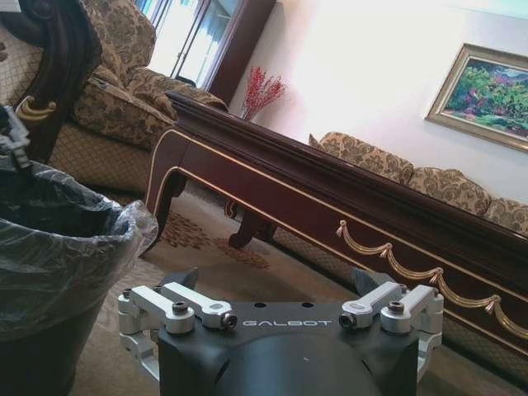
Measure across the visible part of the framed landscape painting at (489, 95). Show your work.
True size ≈ 65.6 cm
Edge pixels: (476, 135), (504, 52)
Size in pixels = sqrt((504 - 476)^2 + (135 - 52)^2) = 88 px
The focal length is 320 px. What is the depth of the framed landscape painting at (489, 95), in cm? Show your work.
Distance = focal length * true size / size in pixels = 320 * 65.6 / 88 = 238.5 cm
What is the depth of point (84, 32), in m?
1.02
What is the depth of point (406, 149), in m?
2.64
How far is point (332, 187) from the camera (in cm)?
76.2
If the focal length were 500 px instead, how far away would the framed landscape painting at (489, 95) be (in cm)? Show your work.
Distance = focal length * true size / size in pixels = 500 * 65.6 / 88 = 372.7 cm
